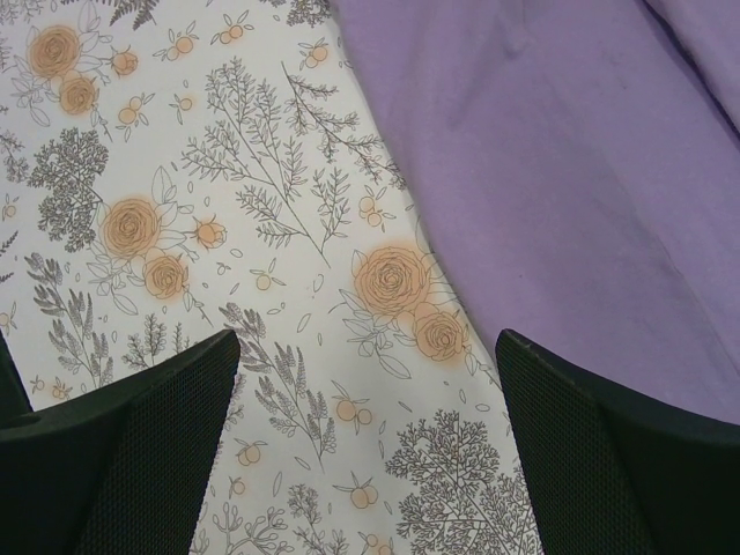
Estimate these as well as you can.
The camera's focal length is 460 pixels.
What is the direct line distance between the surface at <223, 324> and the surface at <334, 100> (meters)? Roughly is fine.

0.15 m.

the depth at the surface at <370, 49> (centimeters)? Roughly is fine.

28 cm.

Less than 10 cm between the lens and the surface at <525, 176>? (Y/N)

N.

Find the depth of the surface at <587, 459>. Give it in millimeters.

87 mm.

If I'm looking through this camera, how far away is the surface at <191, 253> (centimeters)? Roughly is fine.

28 cm.

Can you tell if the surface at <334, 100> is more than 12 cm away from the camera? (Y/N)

Y.

